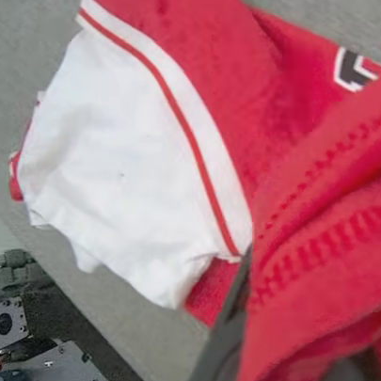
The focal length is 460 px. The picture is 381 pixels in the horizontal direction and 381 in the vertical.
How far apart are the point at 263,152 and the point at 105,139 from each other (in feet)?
0.29

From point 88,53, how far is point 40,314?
37.2cm

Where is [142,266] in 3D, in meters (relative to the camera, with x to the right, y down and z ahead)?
(-0.022, 0.036, 0.225)

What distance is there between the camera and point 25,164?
10.45 inches

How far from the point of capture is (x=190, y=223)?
0.21 m

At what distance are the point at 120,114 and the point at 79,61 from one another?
40 mm

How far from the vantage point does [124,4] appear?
230 millimetres

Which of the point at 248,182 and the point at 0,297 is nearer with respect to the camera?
the point at 248,182

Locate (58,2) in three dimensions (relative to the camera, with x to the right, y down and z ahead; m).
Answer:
(-0.077, -0.112, 0.303)

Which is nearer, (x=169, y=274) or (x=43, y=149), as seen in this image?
(x=169, y=274)

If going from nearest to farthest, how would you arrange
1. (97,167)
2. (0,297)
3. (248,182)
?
(248,182), (97,167), (0,297)

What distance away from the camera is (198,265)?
205 millimetres

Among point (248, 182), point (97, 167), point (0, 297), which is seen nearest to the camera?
point (248, 182)

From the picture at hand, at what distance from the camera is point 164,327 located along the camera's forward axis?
232 millimetres

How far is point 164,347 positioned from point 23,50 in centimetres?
20.6

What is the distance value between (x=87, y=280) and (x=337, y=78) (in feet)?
0.57

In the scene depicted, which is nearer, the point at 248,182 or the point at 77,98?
the point at 248,182

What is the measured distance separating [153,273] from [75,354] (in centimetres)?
35.3

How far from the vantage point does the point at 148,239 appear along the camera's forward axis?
223 mm

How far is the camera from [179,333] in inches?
8.94

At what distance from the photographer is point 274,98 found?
19.6 cm

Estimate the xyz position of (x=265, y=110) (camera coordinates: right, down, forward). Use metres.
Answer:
(0.031, -0.034, 0.195)

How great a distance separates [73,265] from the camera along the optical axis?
0.28 meters
